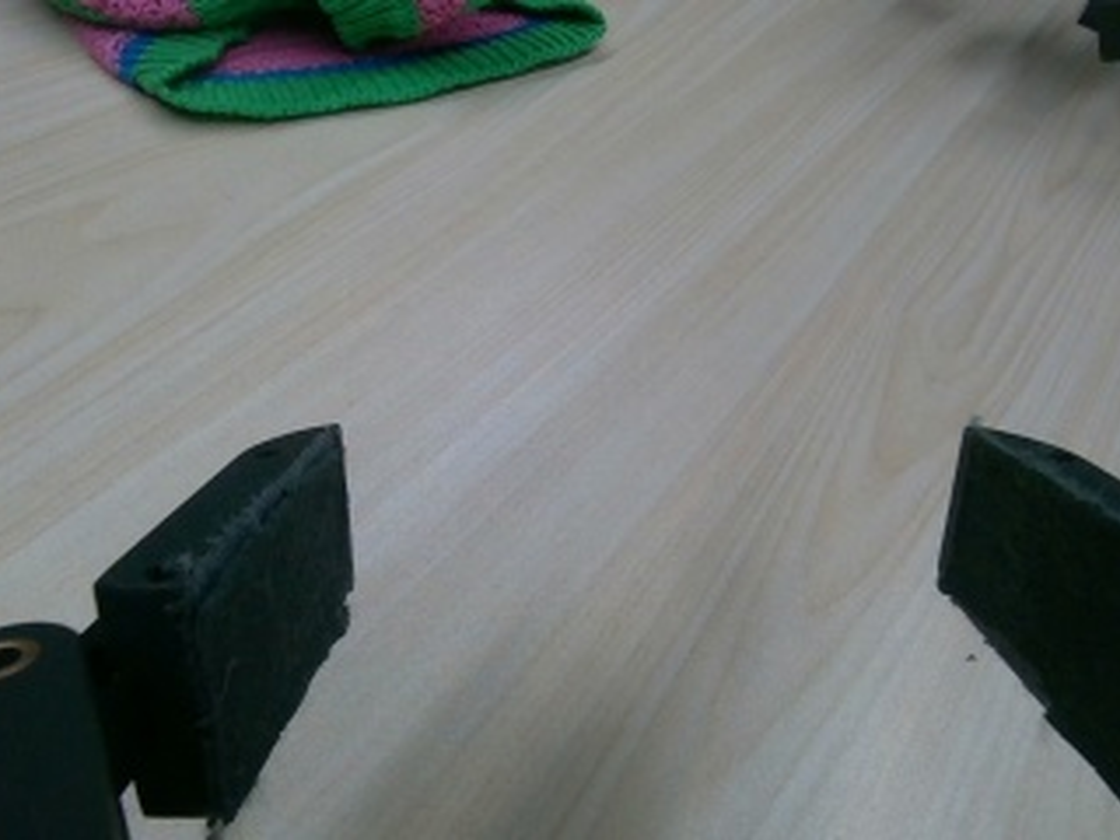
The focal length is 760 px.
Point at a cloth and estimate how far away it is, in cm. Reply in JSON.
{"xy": [253, 61], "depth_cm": 22.3}
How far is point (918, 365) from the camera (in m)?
0.202
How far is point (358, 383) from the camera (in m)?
0.169
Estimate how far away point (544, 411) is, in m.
0.173
